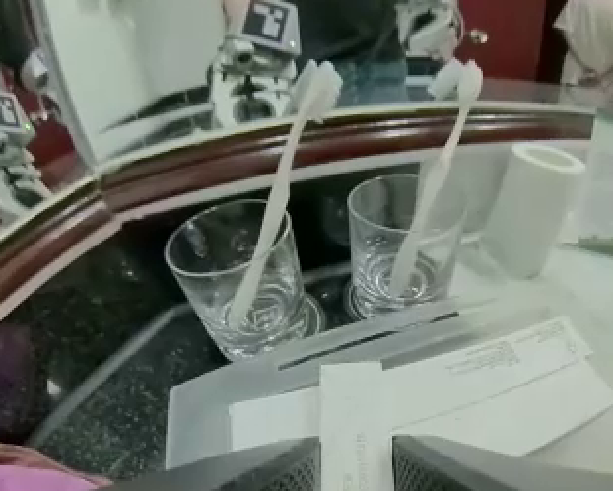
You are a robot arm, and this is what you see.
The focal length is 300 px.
As the crow flies, the flat grey rectangular tray at (202,415) to the spot at pixel (274,135) is 171 mm.
The offset in depth of the spot at pixel (235,148) relative to the flat grey rectangular tray at (202,415) is 55 mm.
The spot at pixel (497,28) sits 1202 mm from the camera.
Of the spot at pixel (499,54) and the spot at pixel (485,393), the one nearer the lens is the spot at pixel (485,393).
